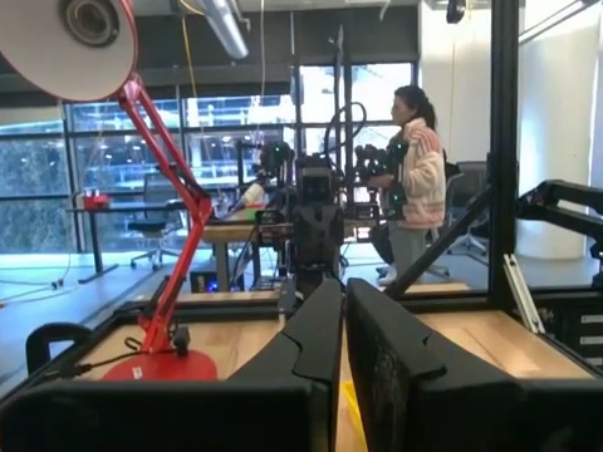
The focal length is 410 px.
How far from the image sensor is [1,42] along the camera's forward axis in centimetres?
35.9

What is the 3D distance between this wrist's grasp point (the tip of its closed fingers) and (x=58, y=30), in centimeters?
43.2

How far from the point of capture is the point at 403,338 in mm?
70

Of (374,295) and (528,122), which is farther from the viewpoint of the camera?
(528,122)

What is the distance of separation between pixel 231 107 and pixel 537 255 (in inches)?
156.19

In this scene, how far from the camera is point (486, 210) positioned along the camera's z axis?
813 millimetres

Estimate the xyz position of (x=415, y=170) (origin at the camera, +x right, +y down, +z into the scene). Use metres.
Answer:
(0.633, -0.311, 2.258)

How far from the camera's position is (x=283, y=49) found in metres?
4.866

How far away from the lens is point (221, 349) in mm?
659

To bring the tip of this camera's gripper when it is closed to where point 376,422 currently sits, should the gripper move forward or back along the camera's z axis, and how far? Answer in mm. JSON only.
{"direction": "back", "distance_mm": 33}

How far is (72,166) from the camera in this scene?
4895mm

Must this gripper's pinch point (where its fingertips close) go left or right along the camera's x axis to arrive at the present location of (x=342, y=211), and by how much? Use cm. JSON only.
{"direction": "right", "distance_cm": 5.0}

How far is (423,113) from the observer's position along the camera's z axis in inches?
93.34

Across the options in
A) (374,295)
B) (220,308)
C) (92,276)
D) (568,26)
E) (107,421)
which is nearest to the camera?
(107,421)

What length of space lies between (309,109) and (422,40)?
5.068 ft

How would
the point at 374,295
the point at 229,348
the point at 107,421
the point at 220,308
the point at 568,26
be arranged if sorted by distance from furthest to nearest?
the point at 568,26 → the point at 220,308 → the point at 229,348 → the point at 374,295 → the point at 107,421

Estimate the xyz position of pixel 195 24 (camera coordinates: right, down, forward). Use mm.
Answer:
(-1255, -2385, 4831)

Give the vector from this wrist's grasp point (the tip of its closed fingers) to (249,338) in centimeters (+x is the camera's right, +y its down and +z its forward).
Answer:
(-10.1, 17.2, 58.6)

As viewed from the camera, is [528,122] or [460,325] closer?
[460,325]

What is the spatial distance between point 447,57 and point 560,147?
1613 mm

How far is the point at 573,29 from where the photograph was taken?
3955mm

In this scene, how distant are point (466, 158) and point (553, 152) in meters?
0.907

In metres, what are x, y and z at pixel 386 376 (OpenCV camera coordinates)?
(0.015, 0.026, 0.069)

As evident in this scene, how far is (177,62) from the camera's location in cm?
487.7

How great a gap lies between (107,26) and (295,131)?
454.7 centimetres

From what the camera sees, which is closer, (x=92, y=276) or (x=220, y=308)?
(x=220, y=308)

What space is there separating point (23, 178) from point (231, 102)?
2677 mm
